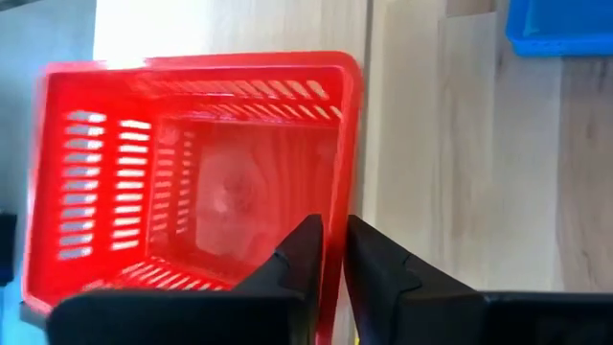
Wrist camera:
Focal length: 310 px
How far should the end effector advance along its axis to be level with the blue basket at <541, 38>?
About 121 millimeters.
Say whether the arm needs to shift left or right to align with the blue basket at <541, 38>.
Right.
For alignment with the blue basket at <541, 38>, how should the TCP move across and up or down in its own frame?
140 millimeters right / 71 millimeters up.
